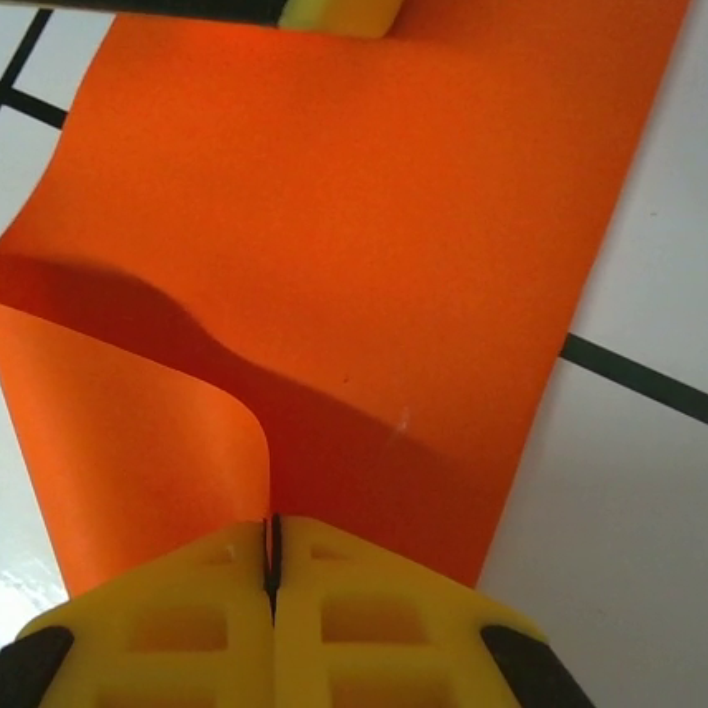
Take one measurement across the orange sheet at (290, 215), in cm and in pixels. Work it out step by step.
True size ≈ 9.7 cm
Edges: (65, 132), (570, 318)
Apparent size = √((570 − 65)² + (318 − 132)²) = 538 px
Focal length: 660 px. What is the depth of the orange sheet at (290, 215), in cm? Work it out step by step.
Depth = focal length × true size ÷ apparent size = 660 × 9.7 ÷ 538 = 11.9 cm
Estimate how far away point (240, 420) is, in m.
0.106
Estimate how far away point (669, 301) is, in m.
0.095
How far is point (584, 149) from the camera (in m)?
0.101
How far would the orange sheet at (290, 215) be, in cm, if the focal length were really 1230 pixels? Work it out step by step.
Depth = focal length × true size ÷ apparent size = 1230 × 9.7 ÷ 538 = 22.2 cm
